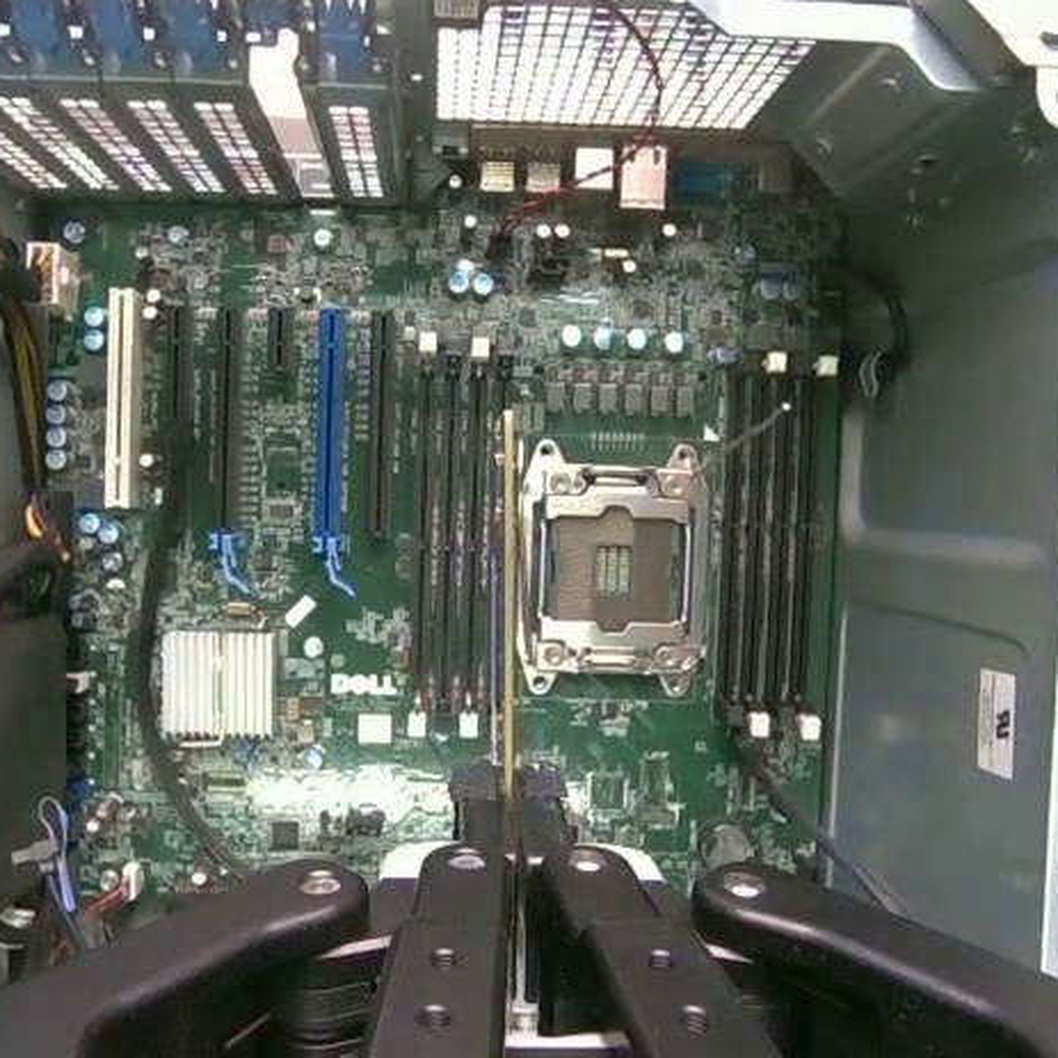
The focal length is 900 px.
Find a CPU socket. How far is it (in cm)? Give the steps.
Position in the image: (615, 538)
Edges: (612, 671), (615, 464)
Apparent span = √((615 − 612)² + (671 − 464)²) = 207 px
Physical span ≈ 8.4 cm
Depth = focal length × physical span ÷ apparent span = 900 × 8.4 ÷ 207 = 36.5 cm
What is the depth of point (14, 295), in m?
0.313
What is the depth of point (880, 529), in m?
0.341
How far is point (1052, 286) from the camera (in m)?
0.243
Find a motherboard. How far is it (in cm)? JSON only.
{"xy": [396, 359], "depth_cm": 36.3}
